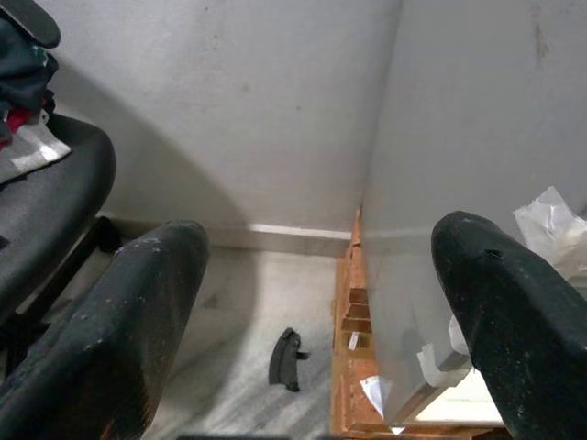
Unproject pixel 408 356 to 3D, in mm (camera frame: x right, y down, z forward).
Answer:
(122, 142, 390)

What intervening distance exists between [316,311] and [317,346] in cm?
7.9

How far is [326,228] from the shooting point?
865mm

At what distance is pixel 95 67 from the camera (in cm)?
61.3

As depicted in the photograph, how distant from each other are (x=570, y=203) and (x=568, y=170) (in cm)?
1.5

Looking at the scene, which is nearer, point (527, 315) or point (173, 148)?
point (527, 315)

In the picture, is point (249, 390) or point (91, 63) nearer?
point (91, 63)

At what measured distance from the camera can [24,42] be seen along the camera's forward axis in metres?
0.427

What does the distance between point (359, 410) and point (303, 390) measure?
0.757 ft

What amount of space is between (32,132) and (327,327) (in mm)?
645

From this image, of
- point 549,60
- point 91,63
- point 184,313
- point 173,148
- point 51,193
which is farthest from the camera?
point 173,148

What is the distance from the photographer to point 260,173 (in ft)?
2.502

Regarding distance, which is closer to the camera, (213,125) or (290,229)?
(213,125)

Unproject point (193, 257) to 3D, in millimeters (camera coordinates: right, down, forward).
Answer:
(-23, 8, 87)

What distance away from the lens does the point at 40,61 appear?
0.443 m

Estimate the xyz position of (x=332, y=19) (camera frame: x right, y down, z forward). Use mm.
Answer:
(56, -288, 525)

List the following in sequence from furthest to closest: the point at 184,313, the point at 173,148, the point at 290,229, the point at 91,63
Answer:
the point at 290,229 → the point at 173,148 → the point at 91,63 → the point at 184,313

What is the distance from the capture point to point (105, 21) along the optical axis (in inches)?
21.99

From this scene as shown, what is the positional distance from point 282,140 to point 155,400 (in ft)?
2.121

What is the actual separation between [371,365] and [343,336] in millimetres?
206

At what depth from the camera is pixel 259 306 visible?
2.812 feet

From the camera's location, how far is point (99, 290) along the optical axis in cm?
6.2

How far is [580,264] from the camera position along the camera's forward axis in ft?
0.585
